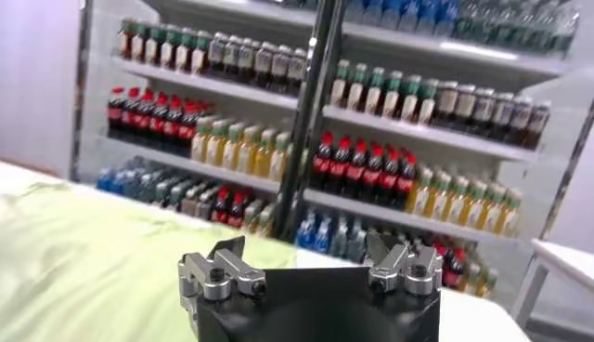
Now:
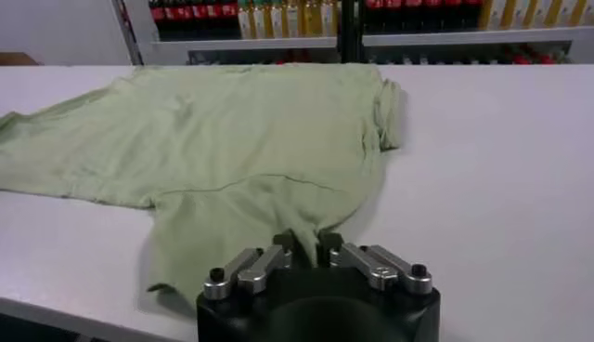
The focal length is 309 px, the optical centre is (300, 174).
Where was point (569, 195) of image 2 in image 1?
out of view
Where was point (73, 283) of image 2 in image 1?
out of view
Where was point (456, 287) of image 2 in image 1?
out of view
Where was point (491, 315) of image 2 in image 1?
out of view
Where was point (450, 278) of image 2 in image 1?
out of view
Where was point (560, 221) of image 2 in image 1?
out of view
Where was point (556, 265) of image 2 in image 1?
out of view
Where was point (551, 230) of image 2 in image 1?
out of view
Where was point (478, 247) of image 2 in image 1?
out of view
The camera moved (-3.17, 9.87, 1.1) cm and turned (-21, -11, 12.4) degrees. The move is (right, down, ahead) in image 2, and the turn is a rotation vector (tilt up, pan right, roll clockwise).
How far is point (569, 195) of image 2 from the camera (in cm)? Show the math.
Same point in image 1: out of view, so can't triangulate
Depth by eye ~ 32.1 cm
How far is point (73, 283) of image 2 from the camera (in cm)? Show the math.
Same point in image 1: out of view, so can't triangulate
Depth by eye ~ 28.6 cm
